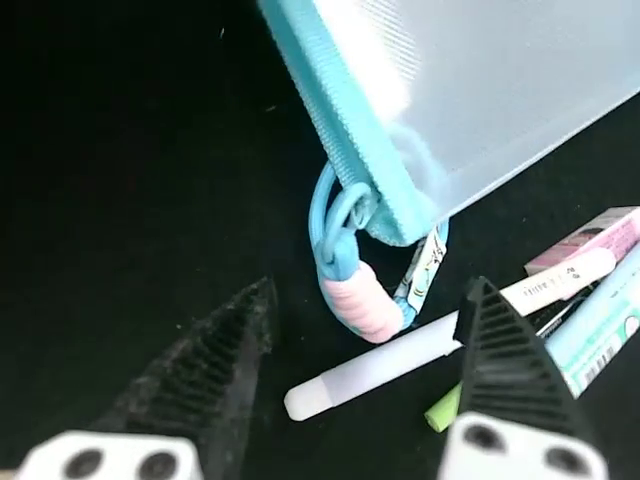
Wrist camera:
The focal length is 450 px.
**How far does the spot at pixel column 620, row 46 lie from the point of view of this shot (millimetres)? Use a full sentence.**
The estimated depth of the spot at pixel column 620, row 46 from the camera is 217 millimetres.

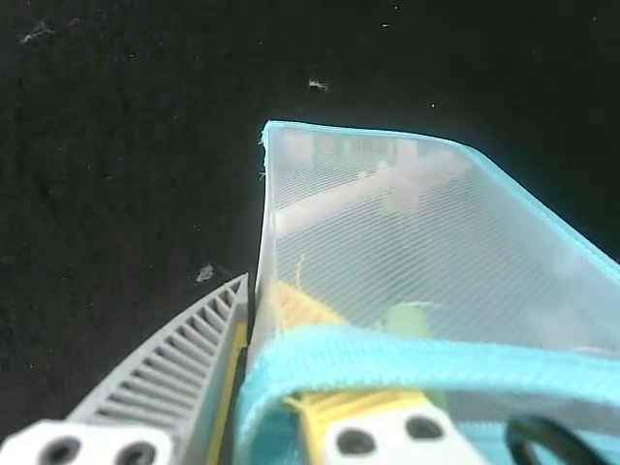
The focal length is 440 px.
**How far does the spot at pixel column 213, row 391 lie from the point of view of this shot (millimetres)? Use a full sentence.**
The estimated depth of the spot at pixel column 213, row 391 from the camera is 92 millimetres.

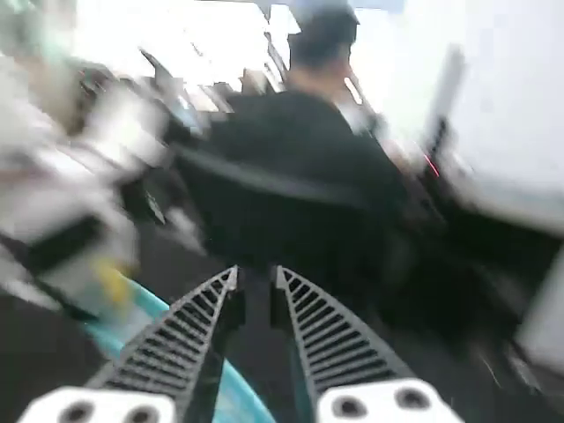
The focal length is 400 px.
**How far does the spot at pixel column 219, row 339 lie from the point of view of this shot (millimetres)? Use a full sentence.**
The estimated depth of the spot at pixel column 219, row 339 from the camera is 105 millimetres.

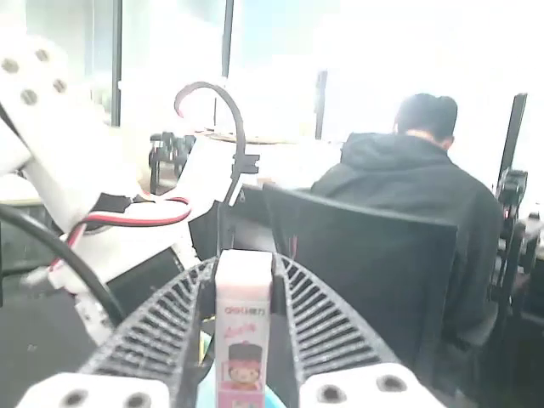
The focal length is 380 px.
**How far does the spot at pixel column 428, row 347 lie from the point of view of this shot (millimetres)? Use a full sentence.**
The estimated depth of the spot at pixel column 428, row 347 from the camera is 654 millimetres.

